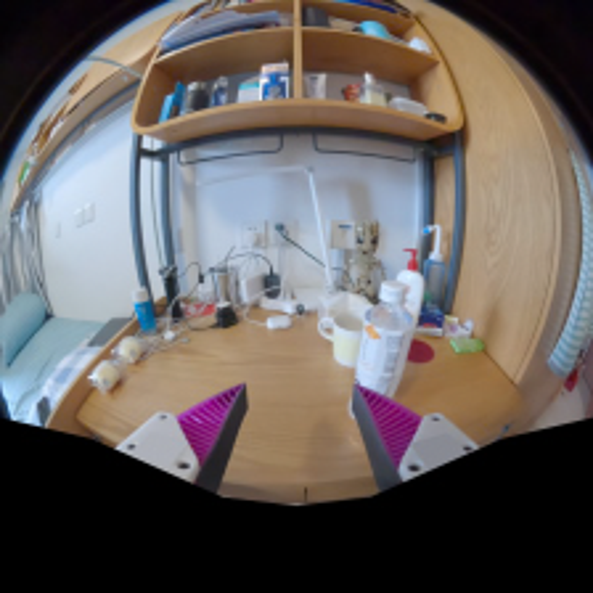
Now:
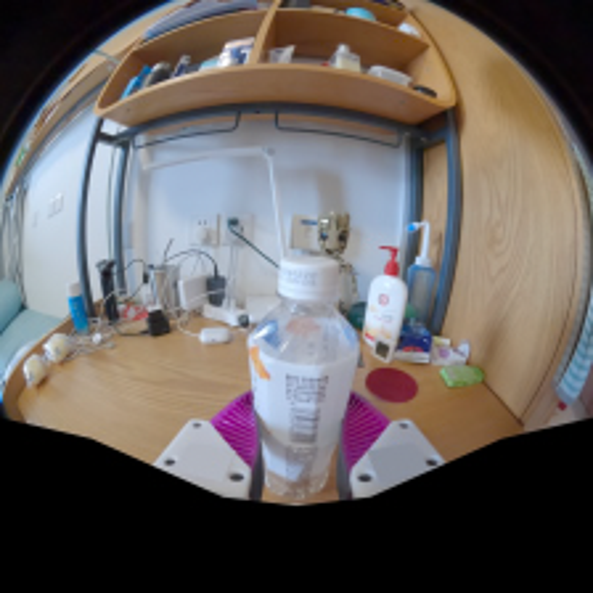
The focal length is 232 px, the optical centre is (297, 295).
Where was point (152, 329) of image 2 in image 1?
[222, 322]
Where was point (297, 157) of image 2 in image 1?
[330, 170]
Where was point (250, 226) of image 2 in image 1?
[294, 230]
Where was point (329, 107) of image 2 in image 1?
[357, 130]
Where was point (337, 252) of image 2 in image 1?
[370, 252]
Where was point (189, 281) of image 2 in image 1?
[249, 280]
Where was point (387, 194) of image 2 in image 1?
[405, 198]
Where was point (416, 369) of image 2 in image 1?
[433, 340]
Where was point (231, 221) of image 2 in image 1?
[277, 226]
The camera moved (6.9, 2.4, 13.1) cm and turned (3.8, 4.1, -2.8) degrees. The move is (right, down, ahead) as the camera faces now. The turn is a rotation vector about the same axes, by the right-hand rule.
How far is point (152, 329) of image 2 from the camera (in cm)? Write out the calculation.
Same point in image 1: (222, 322)
Lens distortion: too large to triangulate
Estimated depth ≈ 39.9 cm
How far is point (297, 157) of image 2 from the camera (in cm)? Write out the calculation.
Same point in image 1: (330, 170)
Lens distortion: too large to triangulate
Estimated depth ≈ 51.9 cm
